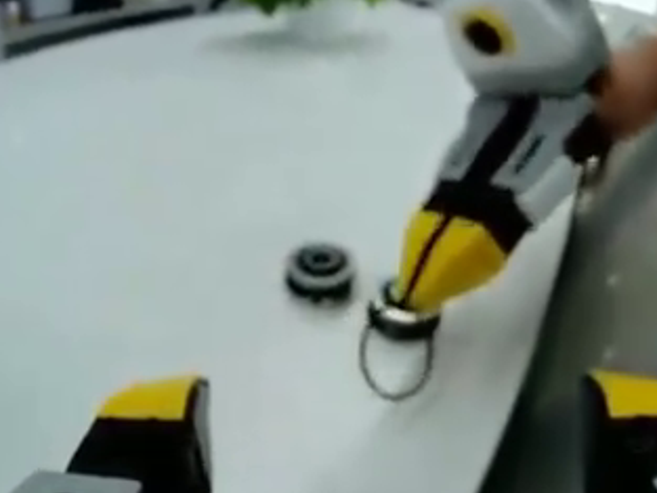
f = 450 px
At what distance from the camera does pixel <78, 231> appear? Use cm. It's 31.9 centimetres away.
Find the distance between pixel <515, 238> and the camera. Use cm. It's roughly 19.3 centimetres from the lens.
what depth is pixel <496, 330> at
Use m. It's about 0.251 metres away.
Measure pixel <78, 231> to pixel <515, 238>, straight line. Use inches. approx 12.3 inches
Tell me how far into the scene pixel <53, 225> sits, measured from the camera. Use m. Close to 0.323 metres.
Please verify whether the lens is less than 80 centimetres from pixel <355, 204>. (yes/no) Yes.
